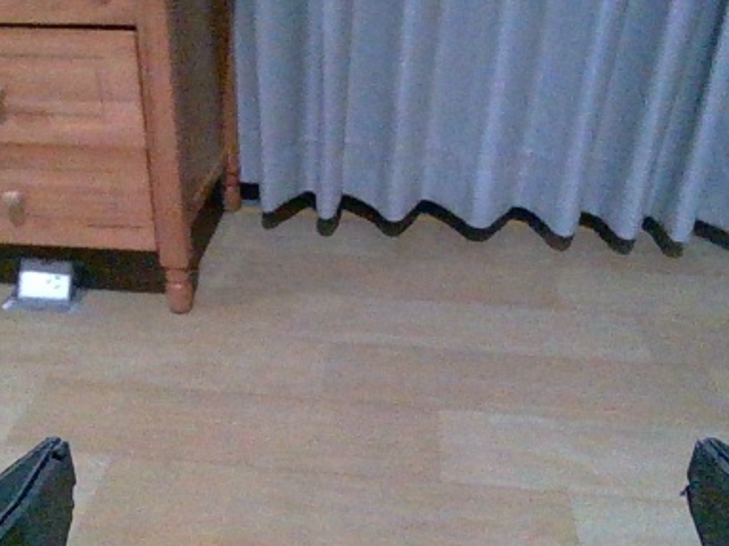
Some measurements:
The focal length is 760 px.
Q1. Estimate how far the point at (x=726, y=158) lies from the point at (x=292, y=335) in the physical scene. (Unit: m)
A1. 0.717

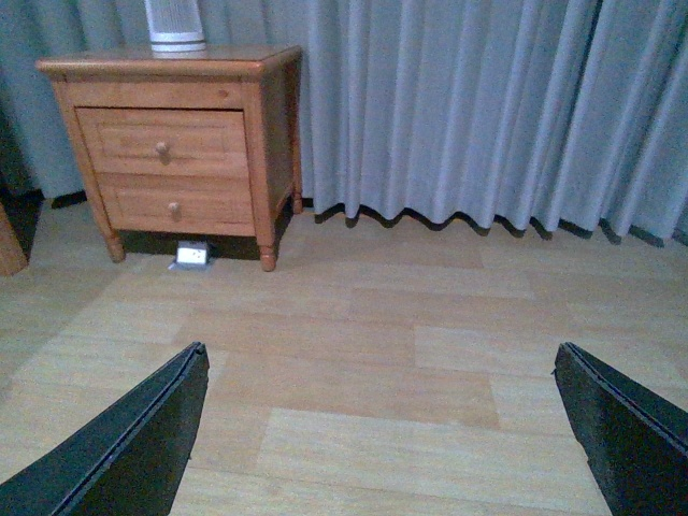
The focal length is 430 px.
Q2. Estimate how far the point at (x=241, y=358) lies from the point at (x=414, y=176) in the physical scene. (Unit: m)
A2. 0.695

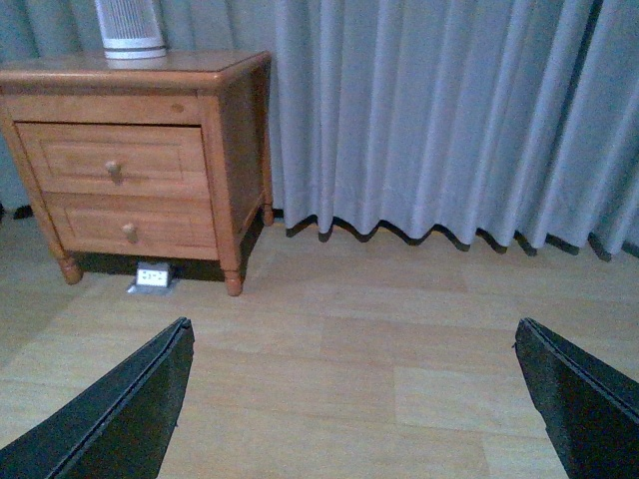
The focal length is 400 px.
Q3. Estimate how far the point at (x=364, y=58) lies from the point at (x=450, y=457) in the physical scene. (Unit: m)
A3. 0.801

